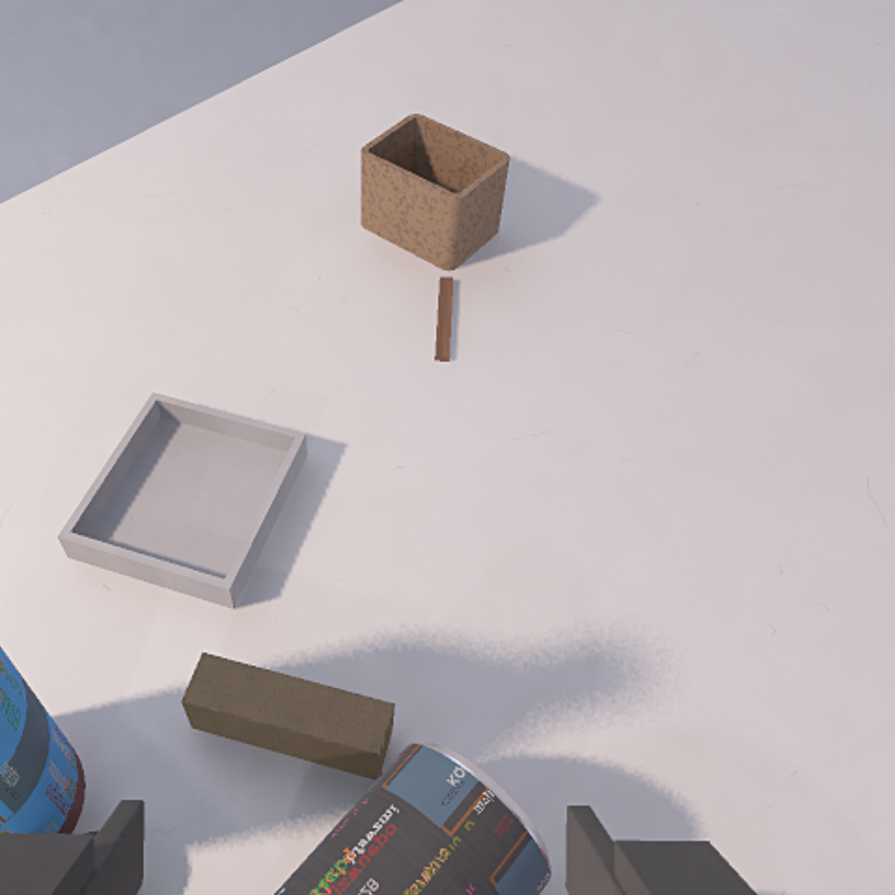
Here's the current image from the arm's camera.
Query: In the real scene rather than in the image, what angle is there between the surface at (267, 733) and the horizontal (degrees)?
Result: about 89 degrees
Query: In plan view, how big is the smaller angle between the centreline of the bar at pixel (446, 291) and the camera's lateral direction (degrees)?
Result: about 88 degrees
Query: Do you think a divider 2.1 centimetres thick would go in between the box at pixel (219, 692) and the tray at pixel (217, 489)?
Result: yes
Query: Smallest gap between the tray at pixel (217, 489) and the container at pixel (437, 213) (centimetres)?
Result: about 18.9 centimetres
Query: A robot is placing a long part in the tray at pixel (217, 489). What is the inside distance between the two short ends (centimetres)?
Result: about 9.6 centimetres
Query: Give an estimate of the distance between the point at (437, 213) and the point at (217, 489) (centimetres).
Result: about 24.2 centimetres
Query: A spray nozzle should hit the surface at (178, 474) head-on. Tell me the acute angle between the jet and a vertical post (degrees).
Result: about 0 degrees
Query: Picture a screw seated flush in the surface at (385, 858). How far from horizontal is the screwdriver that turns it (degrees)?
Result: about 74 degrees
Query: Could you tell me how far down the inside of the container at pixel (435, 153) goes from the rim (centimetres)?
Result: about 5.6 centimetres
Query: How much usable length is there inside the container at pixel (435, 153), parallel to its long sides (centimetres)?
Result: about 7.7 centimetres
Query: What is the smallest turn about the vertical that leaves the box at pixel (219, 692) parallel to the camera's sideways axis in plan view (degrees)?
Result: about 12 degrees
